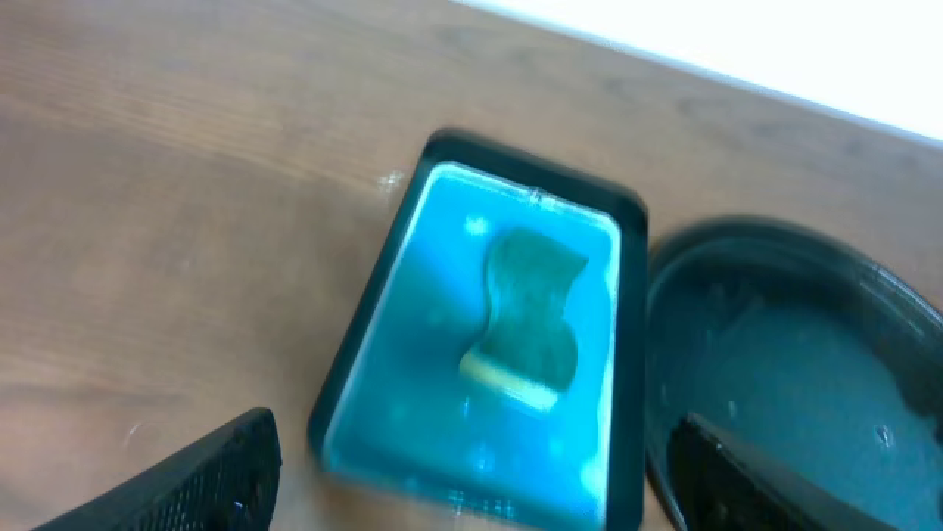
In camera coordinates, the green sponge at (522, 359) has a depth of 299 mm.
Lining my fingers up with the green sponge takes a sideways move of 30 mm right.
